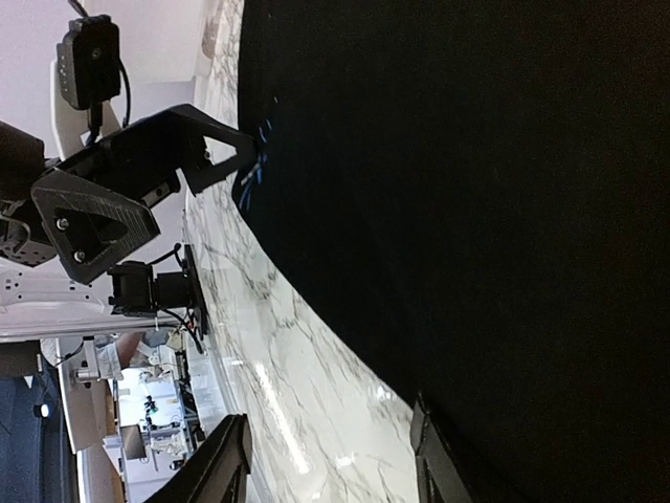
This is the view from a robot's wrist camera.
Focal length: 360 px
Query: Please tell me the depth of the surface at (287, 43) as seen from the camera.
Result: 16.2 centimetres
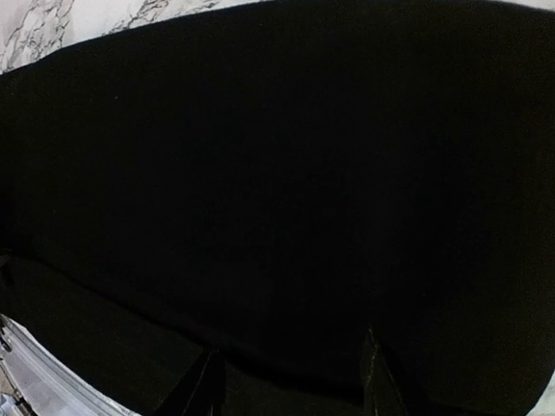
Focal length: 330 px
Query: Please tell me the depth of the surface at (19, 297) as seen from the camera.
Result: 27.6 centimetres
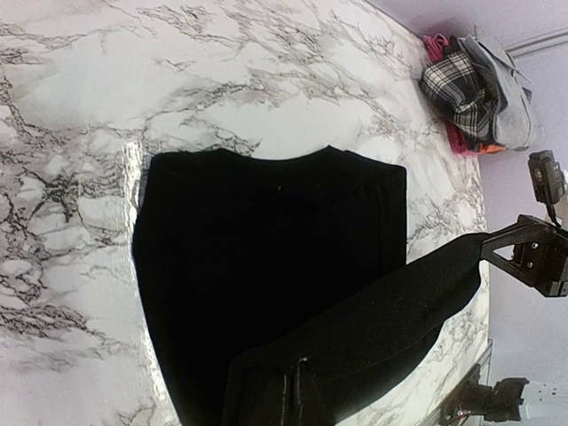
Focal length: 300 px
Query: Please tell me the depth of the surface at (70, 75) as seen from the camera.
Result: 15.9 centimetres
